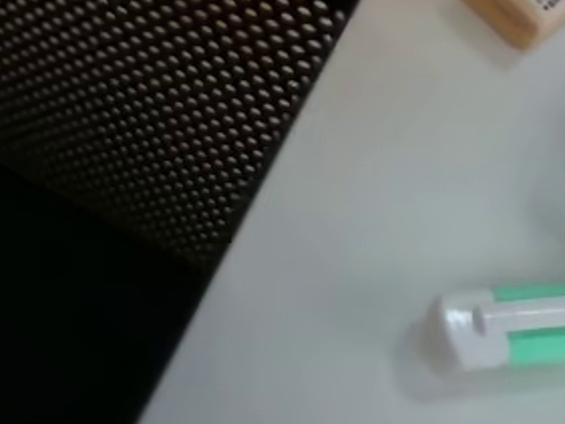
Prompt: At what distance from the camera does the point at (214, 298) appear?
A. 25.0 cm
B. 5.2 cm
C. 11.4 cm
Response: A

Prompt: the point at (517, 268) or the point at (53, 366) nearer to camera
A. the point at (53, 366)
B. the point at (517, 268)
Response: A

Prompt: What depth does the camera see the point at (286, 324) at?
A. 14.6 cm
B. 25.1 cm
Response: B

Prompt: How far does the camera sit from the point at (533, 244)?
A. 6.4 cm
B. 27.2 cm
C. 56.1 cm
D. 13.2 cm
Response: B

